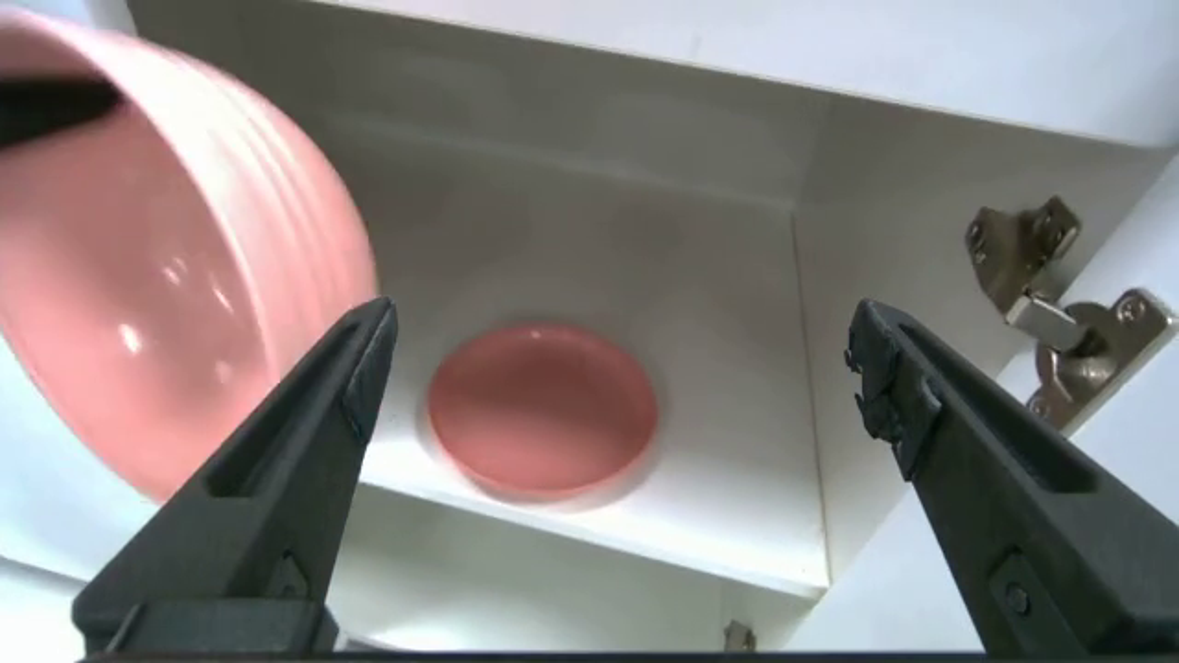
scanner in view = N
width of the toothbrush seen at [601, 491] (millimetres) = No toothbrush in this image
the pink plate seen at [544, 409] physical width (millimetres) = 162
